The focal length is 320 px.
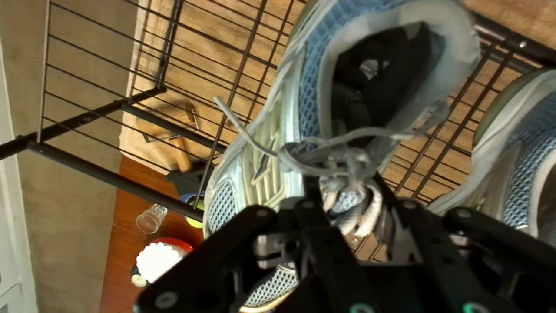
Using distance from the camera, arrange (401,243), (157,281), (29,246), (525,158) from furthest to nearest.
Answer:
(29,246), (525,158), (401,243), (157,281)

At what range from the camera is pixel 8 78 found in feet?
5.102

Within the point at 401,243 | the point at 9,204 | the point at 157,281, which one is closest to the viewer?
the point at 157,281

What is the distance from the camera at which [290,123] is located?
0.154m

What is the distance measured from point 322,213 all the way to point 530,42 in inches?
9.85

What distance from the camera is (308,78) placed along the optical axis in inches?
5.94

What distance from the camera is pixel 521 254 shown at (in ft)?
0.323

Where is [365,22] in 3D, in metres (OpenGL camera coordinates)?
(0.036, 0.057, -0.134)

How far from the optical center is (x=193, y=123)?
64.3cm

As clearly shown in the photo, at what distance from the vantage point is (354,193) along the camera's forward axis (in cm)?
15.6

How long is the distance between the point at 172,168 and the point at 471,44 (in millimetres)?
646

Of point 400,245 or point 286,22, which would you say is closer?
point 400,245

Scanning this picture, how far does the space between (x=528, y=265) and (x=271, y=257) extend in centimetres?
8.2

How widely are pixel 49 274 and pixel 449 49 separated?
263.1 centimetres

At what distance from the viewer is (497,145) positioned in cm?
25.4

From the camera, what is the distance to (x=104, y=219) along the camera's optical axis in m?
1.822

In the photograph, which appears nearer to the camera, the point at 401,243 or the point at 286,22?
the point at 401,243

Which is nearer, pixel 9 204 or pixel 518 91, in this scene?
pixel 518 91

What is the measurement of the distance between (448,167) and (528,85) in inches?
14.50

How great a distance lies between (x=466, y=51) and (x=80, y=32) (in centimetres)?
167.0

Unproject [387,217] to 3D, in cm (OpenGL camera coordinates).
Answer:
(4.5, -2.5, -13.4)

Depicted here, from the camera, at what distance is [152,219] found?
0.715 m

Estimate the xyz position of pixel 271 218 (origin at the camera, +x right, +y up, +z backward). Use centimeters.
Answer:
(-0.3, -2.3, -11.9)
